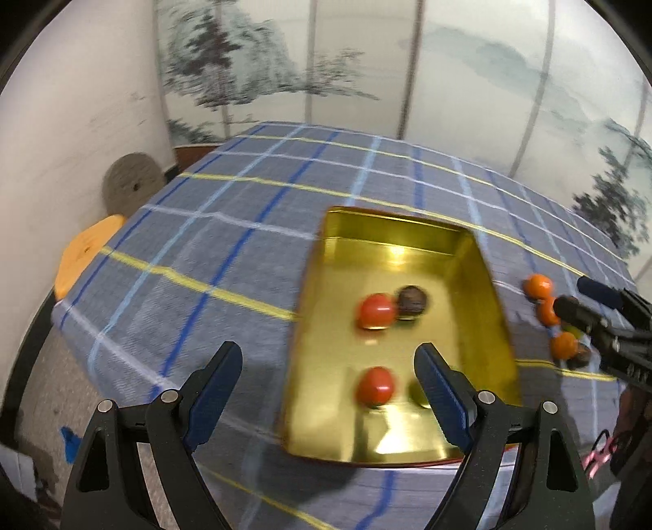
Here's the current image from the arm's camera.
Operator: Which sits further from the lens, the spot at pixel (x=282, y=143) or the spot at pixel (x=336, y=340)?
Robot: the spot at pixel (x=282, y=143)
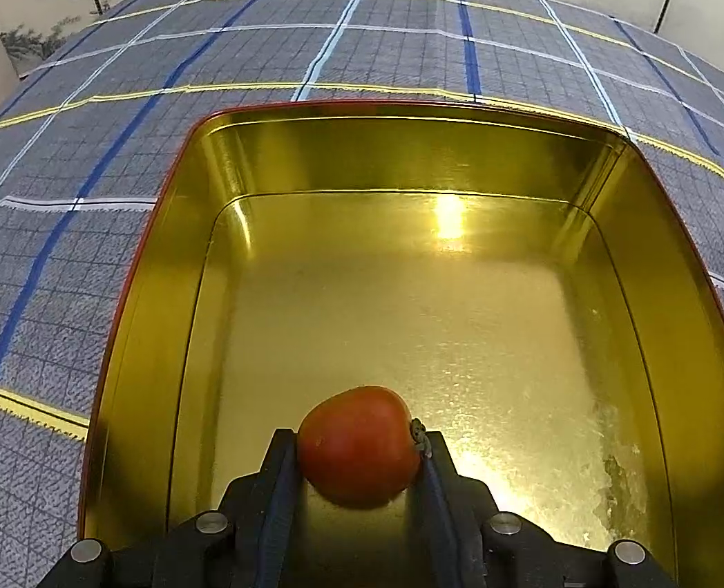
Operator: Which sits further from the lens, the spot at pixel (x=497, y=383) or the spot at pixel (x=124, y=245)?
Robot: the spot at pixel (x=124, y=245)
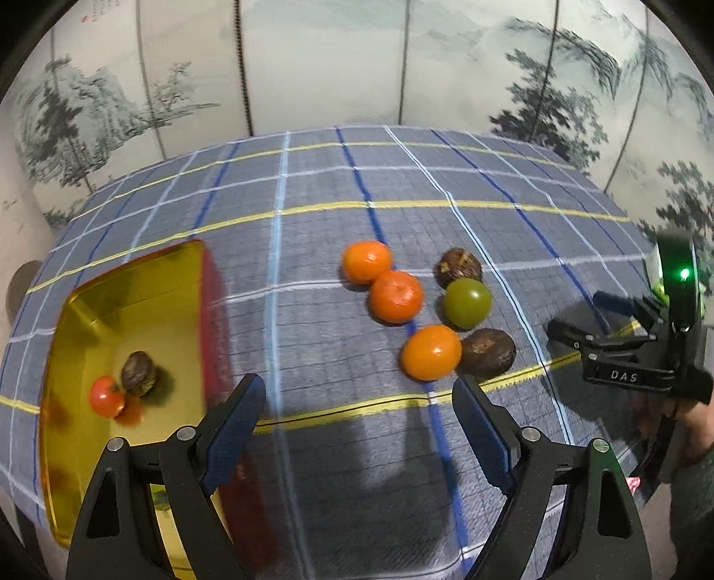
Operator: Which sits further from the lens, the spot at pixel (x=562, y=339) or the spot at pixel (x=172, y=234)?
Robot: the spot at pixel (x=172, y=234)
